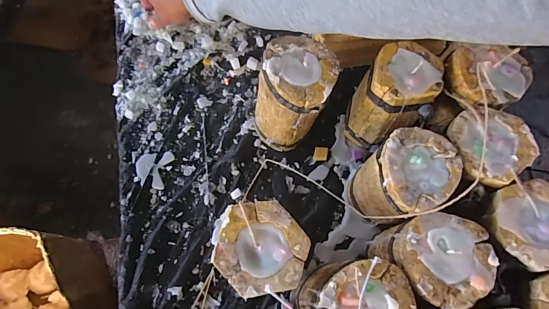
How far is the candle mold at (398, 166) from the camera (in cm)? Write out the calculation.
Endpoints: (351, 177), (461, 176)
Physical span ≈ 13.9 cm
Apparent span = √((461 − 351)² + (177 − 176)²) = 110 px
Focal length ≈ 340 px
Depth = focal length × physical span / apparent span = 340 × 13.9 / 110 = 43.0 cm
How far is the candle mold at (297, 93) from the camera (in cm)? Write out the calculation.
Endpoints: (289, 35), (289, 150)
Physical span ≈ 15.9 cm
Apparent span = 150 − 35 = 115 px
Depth = focal length × physical span / apparent span = 340 × 15.9 / 115 = 47.0 cm
